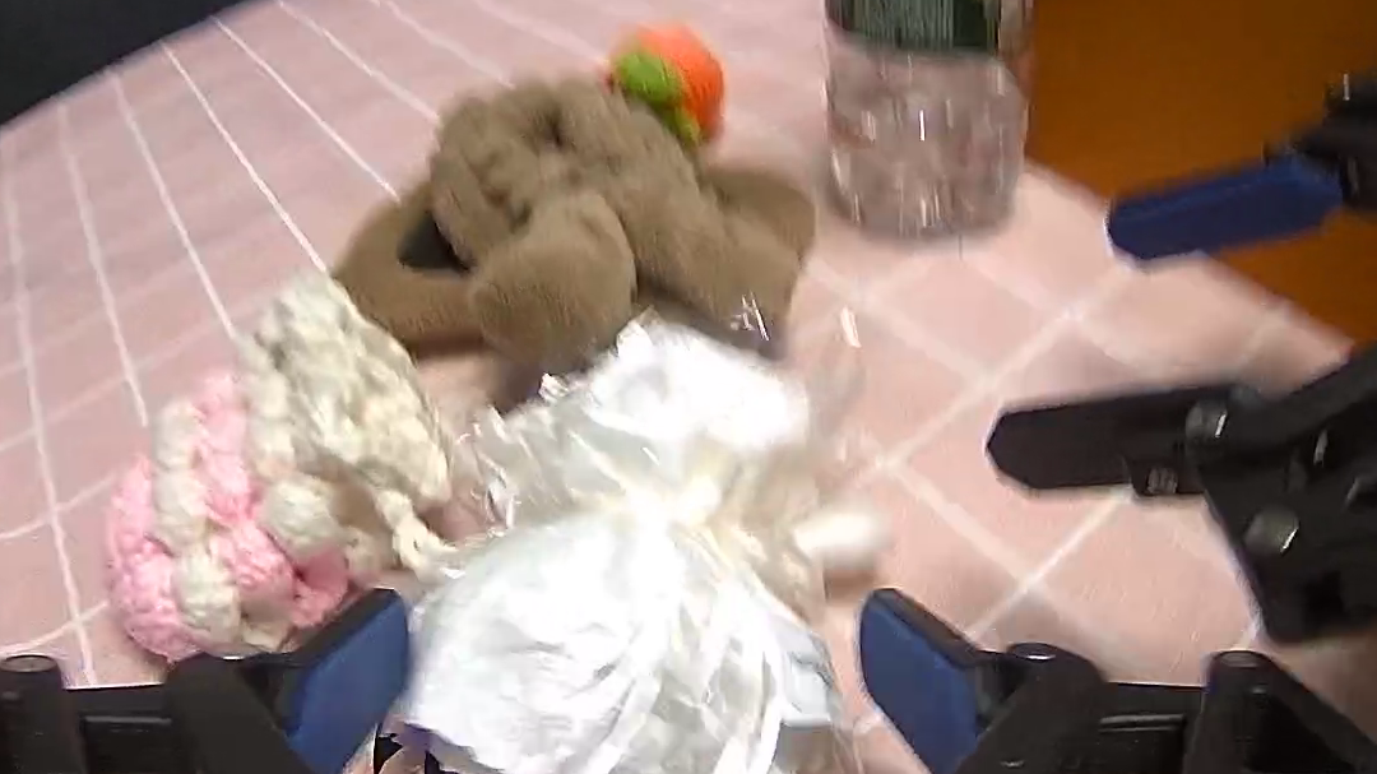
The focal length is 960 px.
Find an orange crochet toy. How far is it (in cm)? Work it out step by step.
Position in the image: (675, 79)
Opposite edges: (627, 38), (722, 117)
Span in pixels = √((722 − 627)² + (117 − 38)²) = 124 px
Actual span ≈ 4.1 cm
Depth = focal length × actual span / span in pixels = 960 × 4.1 / 124 = 31.7 cm
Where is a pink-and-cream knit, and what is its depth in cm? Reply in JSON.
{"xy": [273, 474], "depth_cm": 18.4}
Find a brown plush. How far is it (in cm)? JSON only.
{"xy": [579, 219], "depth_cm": 21.0}
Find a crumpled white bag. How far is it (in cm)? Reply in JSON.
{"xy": [630, 627], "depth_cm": 13.6}
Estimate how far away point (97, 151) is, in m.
0.418
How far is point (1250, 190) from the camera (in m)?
0.166
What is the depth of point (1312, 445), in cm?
10.5
